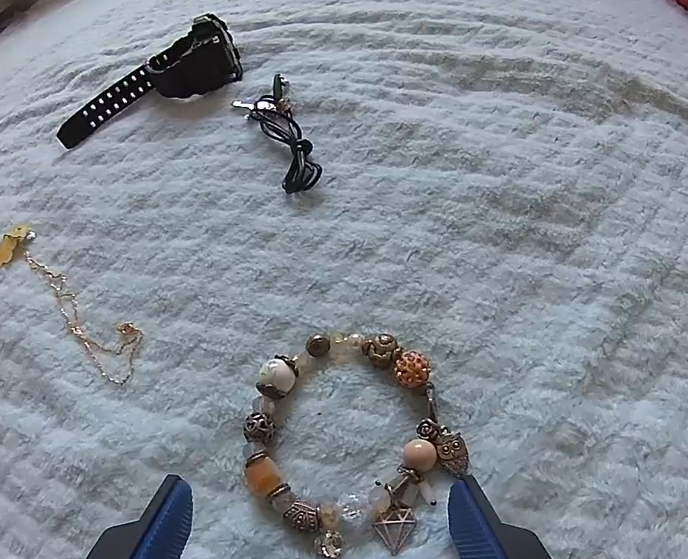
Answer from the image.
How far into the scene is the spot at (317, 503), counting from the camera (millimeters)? 123
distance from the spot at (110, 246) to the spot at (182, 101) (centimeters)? 13
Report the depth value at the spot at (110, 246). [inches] 8
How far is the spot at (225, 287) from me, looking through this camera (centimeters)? 18
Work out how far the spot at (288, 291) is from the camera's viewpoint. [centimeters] 17
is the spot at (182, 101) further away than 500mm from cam No.
